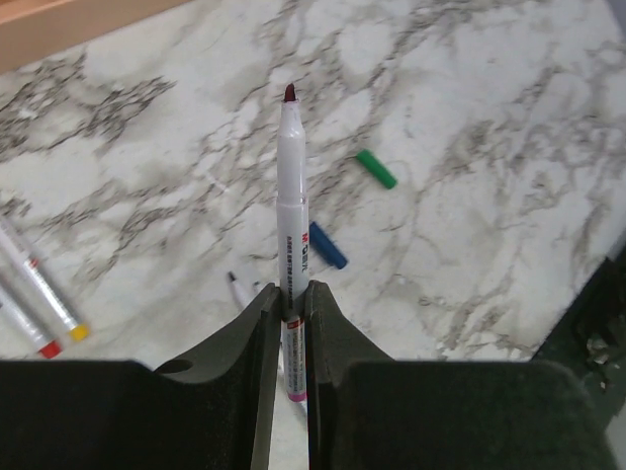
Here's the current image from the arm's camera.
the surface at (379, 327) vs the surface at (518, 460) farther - The surface at (379, 327).
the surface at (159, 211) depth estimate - 265 mm.
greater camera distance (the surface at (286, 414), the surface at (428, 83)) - The surface at (428, 83).
